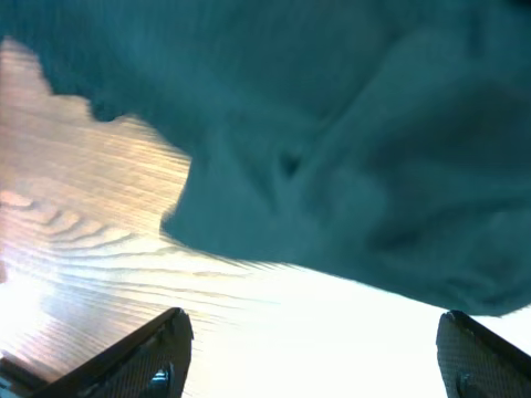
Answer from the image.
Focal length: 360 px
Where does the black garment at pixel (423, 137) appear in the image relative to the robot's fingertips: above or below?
above

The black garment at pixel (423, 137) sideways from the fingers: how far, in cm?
right by 6.5 centimeters

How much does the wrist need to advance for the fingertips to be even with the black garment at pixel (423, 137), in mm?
138 millimeters

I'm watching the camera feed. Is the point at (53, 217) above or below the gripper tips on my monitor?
above

